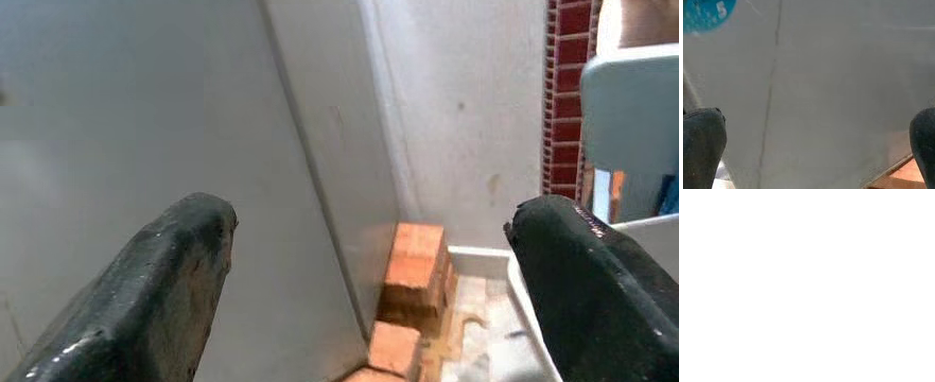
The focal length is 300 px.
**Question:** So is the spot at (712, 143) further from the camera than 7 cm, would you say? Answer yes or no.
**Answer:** Yes

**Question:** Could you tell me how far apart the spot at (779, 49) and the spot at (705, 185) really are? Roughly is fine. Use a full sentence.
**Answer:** The vector from the spot at (779, 49) to the spot at (705, 185) has a length of 25 cm.

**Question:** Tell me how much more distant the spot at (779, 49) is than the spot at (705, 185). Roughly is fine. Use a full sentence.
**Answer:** Taking the spot at (705, 185) as the reference, the spot at (779, 49) is farther away by 23 cm.

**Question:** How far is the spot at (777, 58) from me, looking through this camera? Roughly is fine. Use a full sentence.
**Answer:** From the lens, the spot at (777, 58) is about 32 cm away.

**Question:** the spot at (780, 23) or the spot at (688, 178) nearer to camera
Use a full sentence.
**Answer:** Of the spot at (780, 23) and the spot at (688, 178), the camera is closer to the spot at (688, 178).

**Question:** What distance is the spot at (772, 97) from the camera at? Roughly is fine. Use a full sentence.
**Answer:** In camera coordinates, the spot at (772, 97) has a depth of 34 cm.

